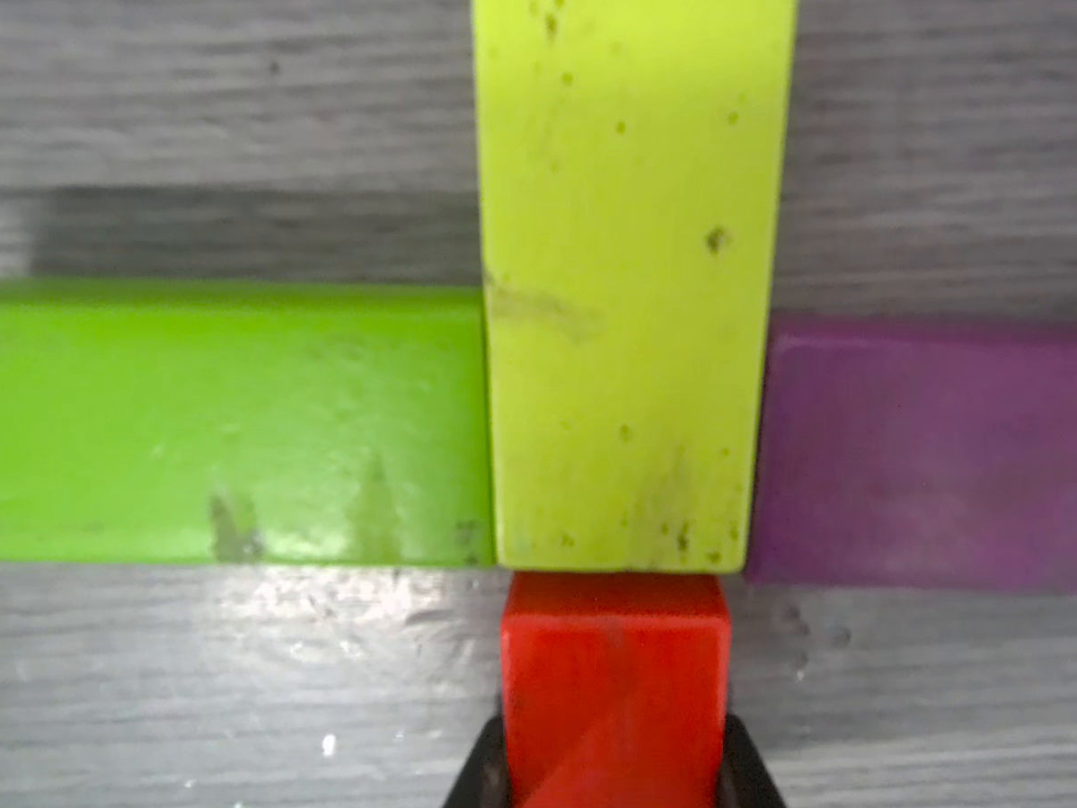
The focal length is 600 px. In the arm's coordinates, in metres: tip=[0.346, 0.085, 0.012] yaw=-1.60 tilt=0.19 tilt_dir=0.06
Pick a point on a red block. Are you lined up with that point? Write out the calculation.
Red block: pixel (616, 669)
Going straight down, the gripper lands at: (626, 745)
Gap right in the picture ≈ -0.002 m
Gap up in the picture ≈ 0.026 m
Picture right, in the arm's axes = (cos(yaw), sin(yaw)) = (cos(-1.60), sin(-1.60)) = (-0.029, -1.000)
Picture up, in the arm's axes = (-sin(yaw), cos(yaw)) = (1.000, -0.029)
Move = gap right * picture right + gap up * picture up = -0.002 * (-0.029, -1.000) + 0.026 * (1.000, -0.029) = (0.026, 0.001) m
Target = tip + move = (0.346, 0.085) + (0.026, 0.001) = (0.372, 0.086) m
Distance to move = sqrt(0.026^2 + 0.001^2) = 0.026 m
Lined up (within 0.02 m)? 0.026 >= 0.02, so no
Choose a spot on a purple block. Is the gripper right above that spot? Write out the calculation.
Purple block: pixel (1020, 465)
Going straight down, the gripper lands at: (626, 745)
Gap right in the picture ≈ 0.044 m
Gap up in the picture ≈ 0.050 m
Picture right, in the arm's axes = (cos(yaw), sin(yaw)) = (cos(-1.60), sin(-1.60)) = (-0.029, -1.000)
Picture up, in the arm's axes = (-sin(yaw), cos(yaw)) = (1.000, -0.029)
Move = gap right * picture right + gap up * picture up = 0.044 * (-0.029, -1.000) + 0.050 * (1.000, -0.029) = (0.049, -0.045) m
Target = tip + move = (0.346, 0.085) + (0.049, -0.045) = (0.395, 0.040) m
Distance to move = sqrt(0.049^2 + (-0.045)^2) = 0.067 m
Lined up (within 0.02 m)? 0.067 >= 0.02, so no
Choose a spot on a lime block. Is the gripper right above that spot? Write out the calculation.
Lime block: pixel (630, 249)
Going straight down, the gripper lands at: (626, 745)
Gap right in the picture ≈ 0.000 m
Gap up in the picture ≈ 0.071 m
Picture right, in the arm's axes = (cos(yaw), sin(yaw)) = (cos(-1.60), sin(-1.60)) = (-0.029, -1.000)
Picture up, in the arm's axes = (-sin(yaw), cos(yaw)) = (1.000, -0.029)
Move = gap right * picture right + gap up * picture up = 0.000 * (-0.029, -1.000) + 0.071 * (1.000, -0.029) = (0.071, -0.002) m
Target = tip + move = (0.346, 0.085) + (0.071, -0.002) = (0.417, 0.083) m
Distance to move = sqrt(0.071^2 + (-0.002)^2) = 0.071 m
Lined up (within 0.02 m)? 0.071 >= 0.02, so no
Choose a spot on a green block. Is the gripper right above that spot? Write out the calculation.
Green block: pixel (209, 426)
Going straight down, the gripper lands at: (626, 745)
Gap right in the picture ≈ -0.045 m
Gap up in the picture ≈ 0.054 m
Picture right, in the arm's axes = (cos(yaw), sin(yaw)) = (cos(-1.60), sin(-1.60)) = (-0.029, -1.000)
Picture up, in the arm's axes = (-sin(yaw), cos(yaw)) = (1.000, -0.029)
Move = gap right * picture right + gap up * picture up = -0.045 * (-0.029, -1.000) + 0.054 * (1.000, -0.029) = (0.055, 0.043) m
Target = tip + move = (0.346, 0.085) + (0.055, 0.043) = (0.401, 0.128) m
Distance to move = sqrt(0.055^2 + 0.043^2) = 0.070 m
Lined up (within 0.02 m)? 0.070 >= 0.02, so no
